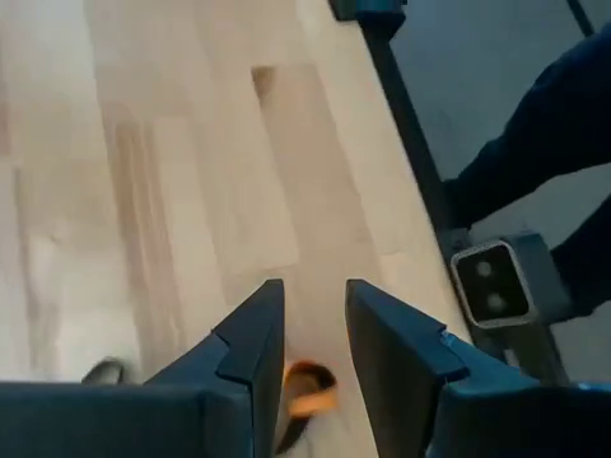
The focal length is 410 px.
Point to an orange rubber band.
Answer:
[306, 387]

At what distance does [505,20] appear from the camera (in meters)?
1.470

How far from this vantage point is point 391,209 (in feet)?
0.874

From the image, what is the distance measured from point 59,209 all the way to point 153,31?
129mm

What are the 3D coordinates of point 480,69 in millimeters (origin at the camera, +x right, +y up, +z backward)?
(553, 508, -1346)

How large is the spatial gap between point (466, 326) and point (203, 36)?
0.813 ft

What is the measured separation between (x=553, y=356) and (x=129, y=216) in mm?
235

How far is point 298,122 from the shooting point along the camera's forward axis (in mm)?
266

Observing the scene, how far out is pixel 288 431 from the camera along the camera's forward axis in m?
0.188

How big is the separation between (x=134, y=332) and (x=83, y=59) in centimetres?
16.4

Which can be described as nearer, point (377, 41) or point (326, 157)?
point (326, 157)

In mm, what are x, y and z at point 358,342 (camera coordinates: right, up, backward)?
(12, -26, -96)

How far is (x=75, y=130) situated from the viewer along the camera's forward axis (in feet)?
0.725

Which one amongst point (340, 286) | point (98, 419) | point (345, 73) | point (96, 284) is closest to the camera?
point (98, 419)

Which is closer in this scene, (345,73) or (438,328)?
(438,328)

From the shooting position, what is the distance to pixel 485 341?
252 millimetres

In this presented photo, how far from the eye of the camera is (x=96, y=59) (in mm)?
238

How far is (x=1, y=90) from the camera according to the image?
0.215m
